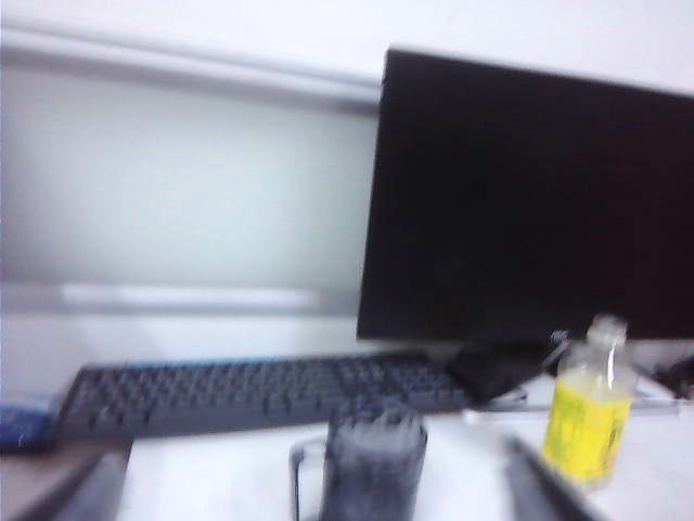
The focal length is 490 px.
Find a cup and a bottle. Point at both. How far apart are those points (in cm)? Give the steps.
Cup: pixel (375, 461), depth ~ 34.2 cm
Bottle: pixel (592, 418), depth ~ 45.3 cm
Difference across the image ~ 20.3 cm
Depth difference = 45.3 - 34.2 = 11.1 cm
Distance = sqrt(difference across the image**2 + depth difference**2) = sqrt(20.3**2 + 11.1**2) = 23.1 cm
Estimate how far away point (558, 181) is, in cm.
58.2
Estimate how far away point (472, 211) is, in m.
0.57
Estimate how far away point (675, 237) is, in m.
0.64
